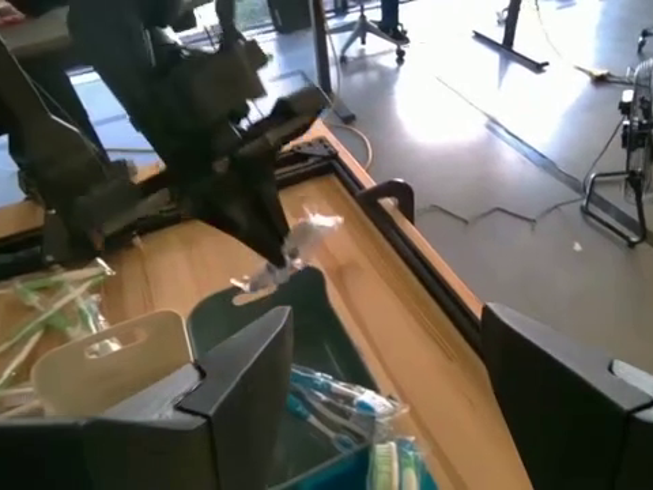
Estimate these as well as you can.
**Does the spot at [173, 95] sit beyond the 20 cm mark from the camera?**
Yes.

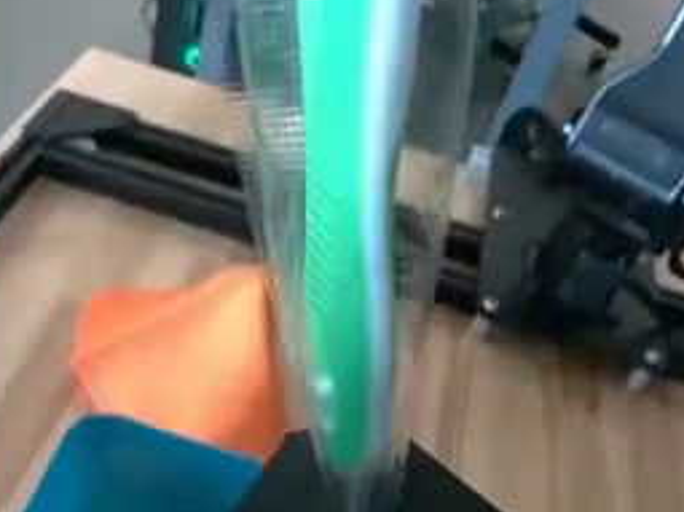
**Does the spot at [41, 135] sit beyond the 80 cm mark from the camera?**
No.

